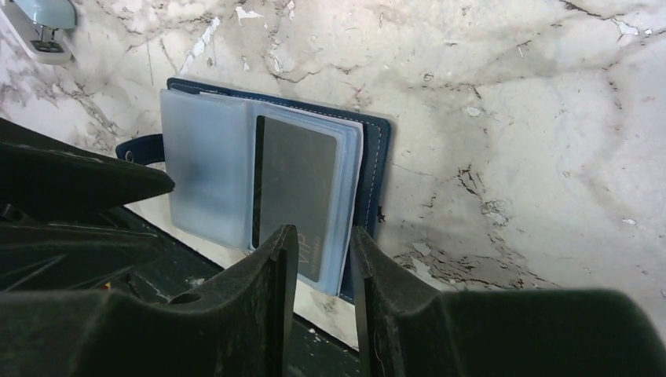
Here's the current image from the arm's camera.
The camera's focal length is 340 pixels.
**Question:** Quick one: how much further out is point x=432, y=171 than point x=523, y=90 in cm?
**Answer:** 2.7 cm

**Question:** Based on this photo, what's the distance between point x=419, y=244 and point x=503, y=83 in cm?
**Answer:** 7.9 cm

**Question:** how far apart point x=603, y=242 and point x=432, y=171
In cm, please.
**Answer:** 6.8 cm

**Question:** Depth check: is point x=603, y=242 in front of point x=309, y=16 from the camera's point of view? Answer yes or no.
**Answer:** yes

**Question:** How far off is point x=503, y=83 from whoever took this picture in cm?
**Answer:** 12.7 cm

**Question:** How far away does point x=261, y=76 sit from the point where this was shot in cm?
**Answer:** 18.9 cm

**Question:** What's the spatial distance between point x=309, y=16 and point x=261, y=76 in cm?
**Answer:** 4.3 cm

**Question:** Depth of point x=419, y=244 from the viewer in cm?
**Answer:** 16.4 cm

